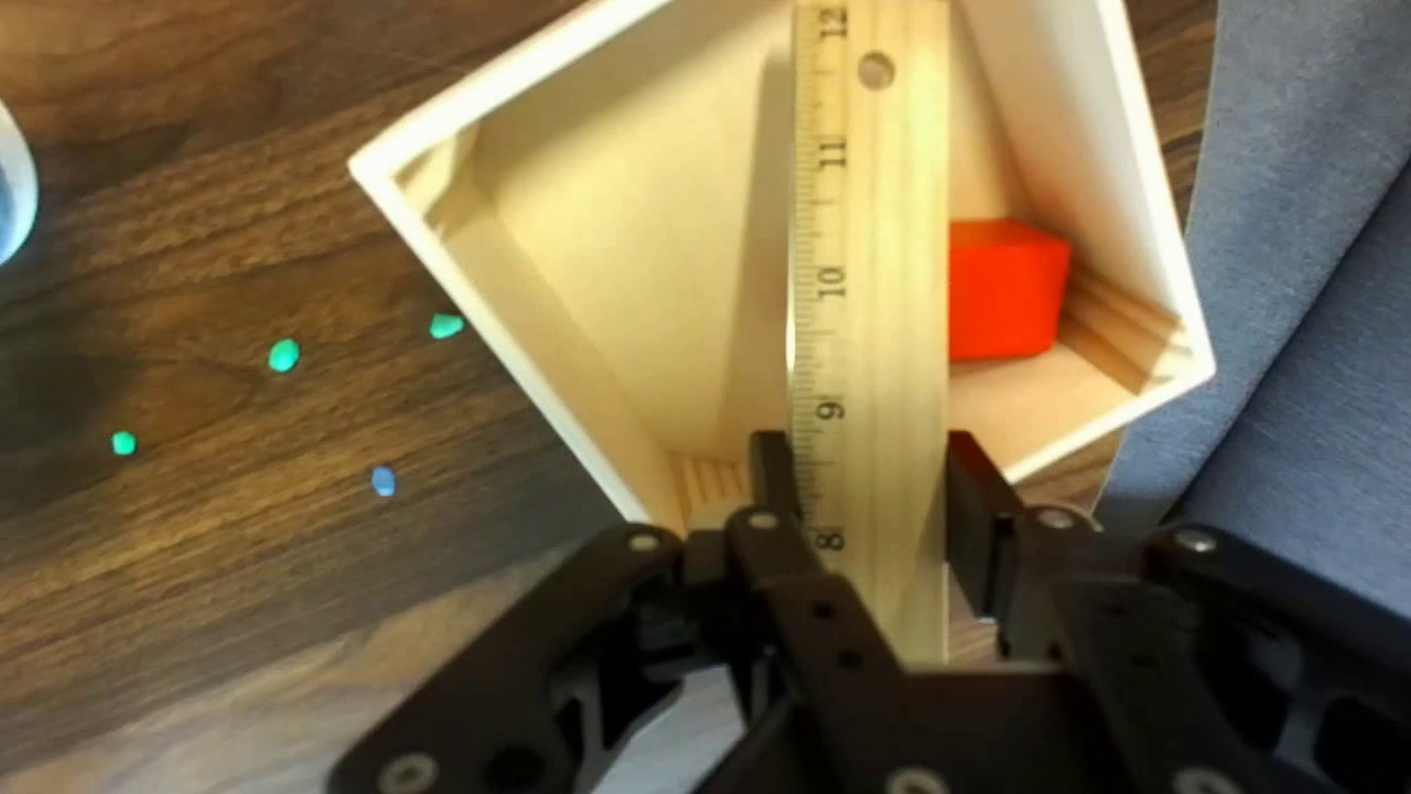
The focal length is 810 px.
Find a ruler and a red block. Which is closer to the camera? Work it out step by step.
Ruler: pixel (869, 42), depth ≈ 15.4 cm
Red block: pixel (1006, 257), depth ≈ 19.5 cm
Compare the depths: 15.4 < 19.5
Closer to the camera: ruler
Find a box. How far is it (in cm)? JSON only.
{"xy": [575, 185], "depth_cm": 20.2}
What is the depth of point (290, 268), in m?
0.20
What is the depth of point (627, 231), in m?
0.21
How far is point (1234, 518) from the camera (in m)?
1.06
